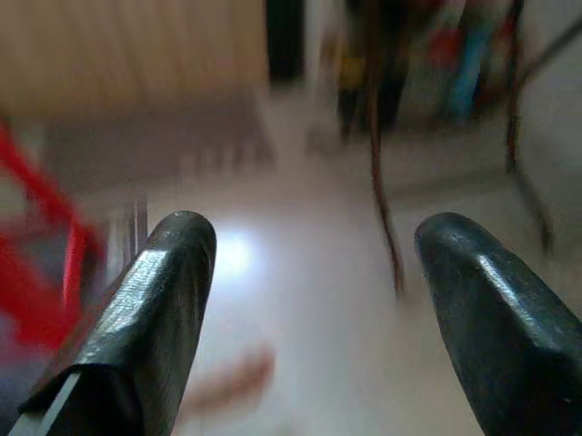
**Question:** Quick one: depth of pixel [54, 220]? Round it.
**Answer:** Approximately 35 inches.

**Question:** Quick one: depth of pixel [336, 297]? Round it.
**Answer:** Approximately 33 inches.

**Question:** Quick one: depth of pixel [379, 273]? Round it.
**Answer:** Approximately 34 inches.

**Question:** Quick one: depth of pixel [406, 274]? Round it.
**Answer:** Approximately 34 inches.

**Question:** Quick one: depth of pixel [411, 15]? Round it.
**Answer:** Approximately 35 inches.

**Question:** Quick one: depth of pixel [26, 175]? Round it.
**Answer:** Approximately 31 inches.

